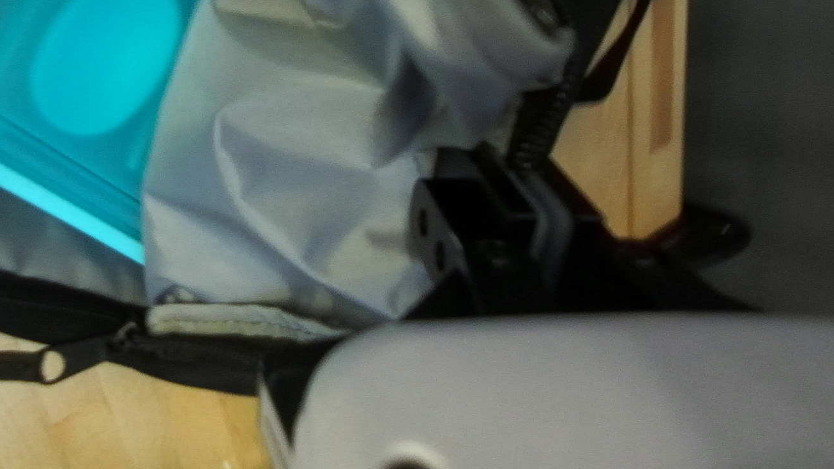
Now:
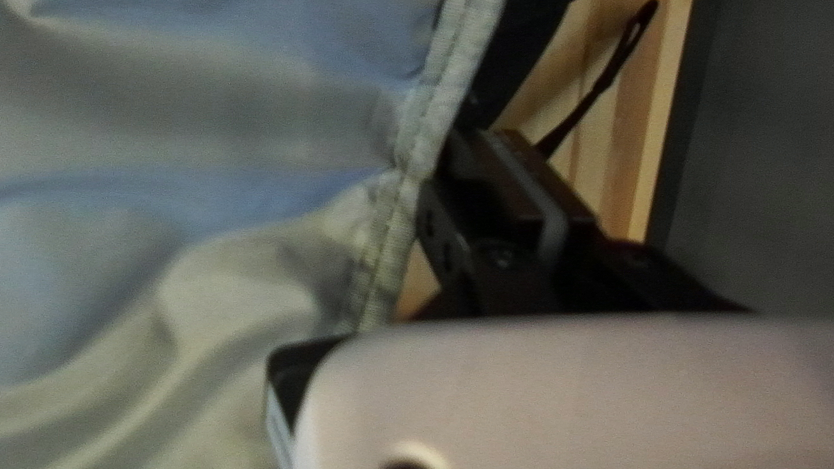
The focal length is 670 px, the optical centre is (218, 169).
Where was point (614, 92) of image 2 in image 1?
[652, 13]
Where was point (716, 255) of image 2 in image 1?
[724, 173]
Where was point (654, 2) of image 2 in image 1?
out of view
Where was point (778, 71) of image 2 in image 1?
[743, 7]
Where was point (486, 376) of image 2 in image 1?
on the gripper
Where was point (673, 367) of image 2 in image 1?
on the gripper
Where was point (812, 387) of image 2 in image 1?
on the gripper
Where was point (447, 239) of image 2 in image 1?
on the gripper
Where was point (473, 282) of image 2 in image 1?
on the gripper
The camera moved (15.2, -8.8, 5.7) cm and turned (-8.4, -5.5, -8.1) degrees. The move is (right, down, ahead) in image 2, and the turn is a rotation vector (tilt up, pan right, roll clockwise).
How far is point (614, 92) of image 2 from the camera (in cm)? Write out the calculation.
In image 1: (652, 13)
Lens distortion: small
Without the rotation = (652, 13) rotated by (8.4, 5.5, 8.1) degrees = (799, -34)
Parallax in x = 799 - 614 = 185 px
Pixels from centre = 799 - 218 = 581 px
Depth = (focal length * move right - pixels from centre * move ahead) / parallax = (670 * 15.2 - 581 * 5.7) / 185 = (10184 - 3311.7) / 185 = 6872.3 / 185 = 37.1 cm
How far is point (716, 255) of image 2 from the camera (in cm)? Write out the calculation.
In image 1: (724, 173)
Lens distortion: small
Without the rotation = (724, 173) rotated by (8.4, 5.5, 8.1) degrees = (835, 153)
Parallax in x = 835 - 716 = 119 px
Pixels from centre = 835 - 218 = 617 px
Depth = (focal length * move right - pixels from centre * move ahead) / parallax = (670 * 15.2 - 617 * 5.7) / 119 = (10184 - 3516.9) / 119 = 6667.1 / 119 = 56.0 cm
